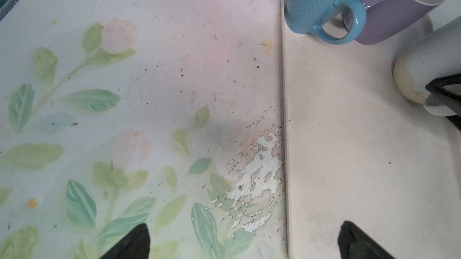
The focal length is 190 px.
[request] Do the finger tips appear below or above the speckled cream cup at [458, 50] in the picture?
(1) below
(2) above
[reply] 1
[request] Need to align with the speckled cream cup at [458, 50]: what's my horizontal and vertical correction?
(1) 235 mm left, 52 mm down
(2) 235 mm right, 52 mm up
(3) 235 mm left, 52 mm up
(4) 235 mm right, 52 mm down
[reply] 2
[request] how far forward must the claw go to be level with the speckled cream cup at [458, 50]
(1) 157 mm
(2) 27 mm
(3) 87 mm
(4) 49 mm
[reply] 1
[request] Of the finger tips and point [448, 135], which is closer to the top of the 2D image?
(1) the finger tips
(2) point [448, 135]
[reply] 2
